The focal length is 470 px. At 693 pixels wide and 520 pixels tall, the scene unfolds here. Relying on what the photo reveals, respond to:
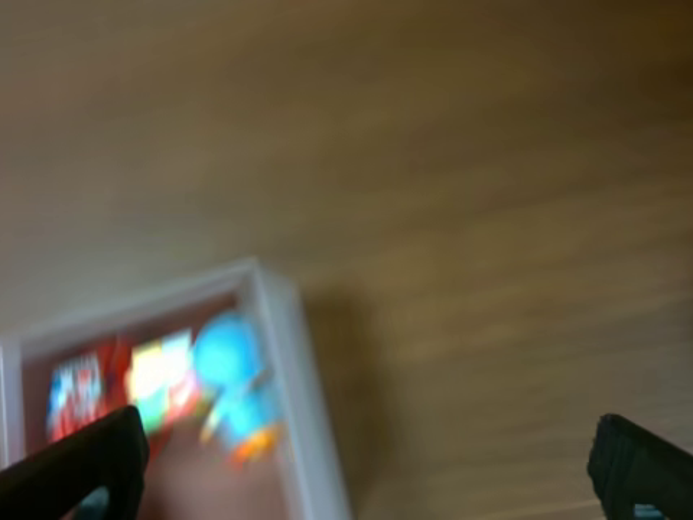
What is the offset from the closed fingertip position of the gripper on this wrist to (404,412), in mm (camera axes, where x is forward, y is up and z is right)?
(267, -84, 40)

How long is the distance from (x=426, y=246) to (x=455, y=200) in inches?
1.88

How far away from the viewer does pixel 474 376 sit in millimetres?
357

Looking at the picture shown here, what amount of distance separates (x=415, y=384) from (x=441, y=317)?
0.057 metres

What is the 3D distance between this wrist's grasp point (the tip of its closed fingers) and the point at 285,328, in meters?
0.286

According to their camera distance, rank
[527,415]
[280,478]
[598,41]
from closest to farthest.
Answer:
[527,415], [280,478], [598,41]

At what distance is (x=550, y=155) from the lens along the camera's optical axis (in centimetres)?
38.8

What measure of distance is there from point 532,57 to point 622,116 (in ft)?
0.318

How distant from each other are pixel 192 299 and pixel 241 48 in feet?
0.950

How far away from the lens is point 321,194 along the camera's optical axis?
0.426 m

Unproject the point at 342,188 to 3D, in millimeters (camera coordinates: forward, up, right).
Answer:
(423, 64, -2)

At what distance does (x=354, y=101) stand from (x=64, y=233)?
0.312 metres

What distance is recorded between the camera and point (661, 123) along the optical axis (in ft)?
1.228

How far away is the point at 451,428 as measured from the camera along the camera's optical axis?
351 mm

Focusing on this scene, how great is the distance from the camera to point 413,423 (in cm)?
35.8

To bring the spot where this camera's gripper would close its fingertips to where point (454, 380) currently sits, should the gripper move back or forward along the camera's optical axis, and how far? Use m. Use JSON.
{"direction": "forward", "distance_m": 0.265}

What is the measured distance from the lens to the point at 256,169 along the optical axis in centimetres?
44.7

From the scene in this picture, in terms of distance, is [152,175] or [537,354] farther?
[152,175]

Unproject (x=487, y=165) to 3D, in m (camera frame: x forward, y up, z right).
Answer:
(0.398, 0.082, 0.122)

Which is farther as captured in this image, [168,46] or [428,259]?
[168,46]

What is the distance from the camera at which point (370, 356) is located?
0.379 m

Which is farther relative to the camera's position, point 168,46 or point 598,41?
point 168,46

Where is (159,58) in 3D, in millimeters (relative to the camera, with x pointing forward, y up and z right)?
(508, 214, -198)

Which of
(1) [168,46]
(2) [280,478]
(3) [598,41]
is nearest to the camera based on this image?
(2) [280,478]

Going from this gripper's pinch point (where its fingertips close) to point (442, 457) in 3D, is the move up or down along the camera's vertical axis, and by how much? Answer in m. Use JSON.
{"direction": "down", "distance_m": 0.114}

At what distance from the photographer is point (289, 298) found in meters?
0.407

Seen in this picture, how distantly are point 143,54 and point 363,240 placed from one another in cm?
32.7
